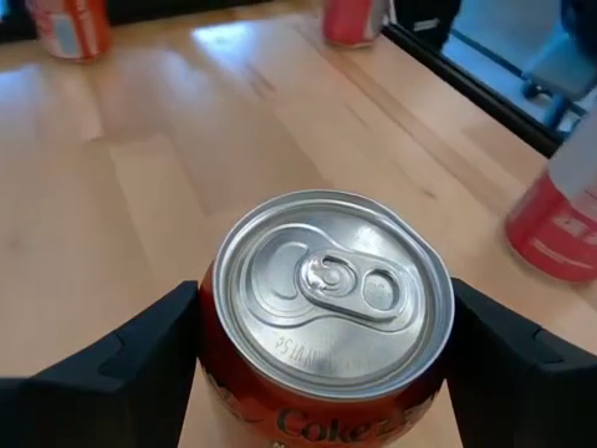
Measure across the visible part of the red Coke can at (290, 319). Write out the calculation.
Actual span: about 5.4 cm
Edges: (203, 319), (453, 319)
Span in pixels = 453 - 203 = 250 px
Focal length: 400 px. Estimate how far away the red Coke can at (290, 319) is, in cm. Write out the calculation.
Distance = focal length * actual span / span in pixels = 400 * 5.4 / 250 = 8.6 cm
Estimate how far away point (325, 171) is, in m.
0.31
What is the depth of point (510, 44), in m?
2.21
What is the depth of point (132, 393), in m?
0.06
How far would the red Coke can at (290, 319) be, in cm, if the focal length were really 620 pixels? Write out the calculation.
Distance = focal length * actual span / span in pixels = 620 * 5.4 / 250 = 13.4 cm
